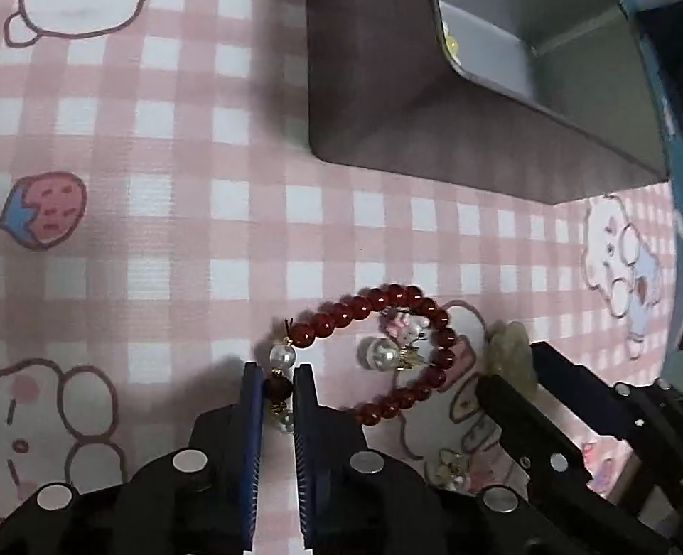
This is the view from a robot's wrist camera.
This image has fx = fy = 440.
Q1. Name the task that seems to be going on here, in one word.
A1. Grasping

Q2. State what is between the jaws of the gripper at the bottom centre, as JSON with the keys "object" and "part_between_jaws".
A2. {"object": "beaded bracelet", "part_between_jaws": "dark bead"}

Q3. Depth check: which is nearer the camera, the point at (436, 340) or the point at (157, 347)? Tell me briefly.
A3. The nearer one is the point at (157, 347).

Q4. How far does the camera sit from the point at (457, 12) (centimetres)? Round it. Tell me briefly.
A4. It's 18 cm away.

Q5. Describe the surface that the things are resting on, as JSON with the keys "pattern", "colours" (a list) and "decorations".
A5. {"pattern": "checked", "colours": ["pink", "white"], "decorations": "cartoon characters and a strawberry"}

Q6. Is it the case that the checked cloth at (147, 207) is closer to the camera than the point at (146, 484)? Return a boolean.
A6. False

Q7. If I drew a straight line from the point at (436, 340) to the checked cloth at (147, 207), how long would it be (centimetres)? Round it. Tell me briefly.
A7. Straight line: 11 cm.

